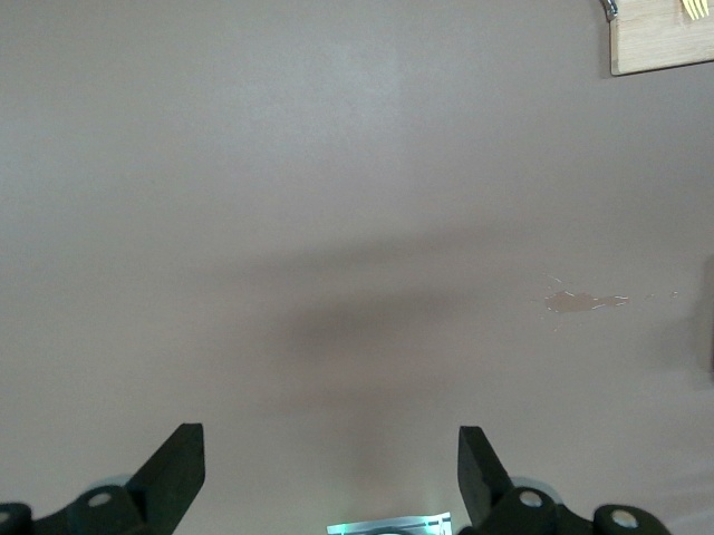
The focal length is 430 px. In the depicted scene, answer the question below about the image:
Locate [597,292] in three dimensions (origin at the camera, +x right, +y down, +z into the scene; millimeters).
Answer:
(320, 27, 580)

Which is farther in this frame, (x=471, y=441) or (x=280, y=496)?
(x=280, y=496)

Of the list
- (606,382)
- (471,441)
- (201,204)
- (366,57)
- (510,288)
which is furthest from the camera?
(606,382)

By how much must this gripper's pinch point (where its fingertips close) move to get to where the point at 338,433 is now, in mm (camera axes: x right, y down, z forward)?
(-22, 173, 467)

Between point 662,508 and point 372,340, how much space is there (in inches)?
21.34

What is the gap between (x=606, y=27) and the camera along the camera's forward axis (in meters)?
0.492

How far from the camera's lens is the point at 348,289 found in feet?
1.880

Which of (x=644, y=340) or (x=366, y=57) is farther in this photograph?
(x=644, y=340)

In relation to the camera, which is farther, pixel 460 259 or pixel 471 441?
pixel 460 259

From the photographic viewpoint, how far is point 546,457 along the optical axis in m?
0.648

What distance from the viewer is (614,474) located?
0.657 m

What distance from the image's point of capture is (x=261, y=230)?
21.67 inches

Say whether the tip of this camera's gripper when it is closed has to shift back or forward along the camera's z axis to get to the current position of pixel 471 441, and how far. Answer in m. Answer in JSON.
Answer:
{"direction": "back", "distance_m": 0.027}

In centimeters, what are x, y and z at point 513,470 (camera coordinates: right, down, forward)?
(23.3, 30.2, 65.3)

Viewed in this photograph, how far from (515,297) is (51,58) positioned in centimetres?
63.5

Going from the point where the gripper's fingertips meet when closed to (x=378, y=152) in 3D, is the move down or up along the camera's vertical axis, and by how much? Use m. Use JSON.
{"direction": "up", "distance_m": 0.209}

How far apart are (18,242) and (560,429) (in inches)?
31.02

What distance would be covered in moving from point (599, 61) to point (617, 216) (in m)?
0.189

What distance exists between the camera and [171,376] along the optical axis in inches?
23.74

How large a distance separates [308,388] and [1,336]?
42.2cm

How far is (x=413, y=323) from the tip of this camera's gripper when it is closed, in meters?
0.431

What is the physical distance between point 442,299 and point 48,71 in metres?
0.548

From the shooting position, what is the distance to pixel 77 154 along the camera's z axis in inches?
20.54

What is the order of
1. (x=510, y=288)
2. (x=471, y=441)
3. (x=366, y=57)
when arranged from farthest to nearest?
(x=510, y=288) > (x=366, y=57) > (x=471, y=441)

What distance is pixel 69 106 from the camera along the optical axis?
50.7 centimetres

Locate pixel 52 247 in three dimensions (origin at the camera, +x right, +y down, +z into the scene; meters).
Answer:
(-0.396, -0.031, 0.552)

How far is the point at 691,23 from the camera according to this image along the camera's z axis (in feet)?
1.598
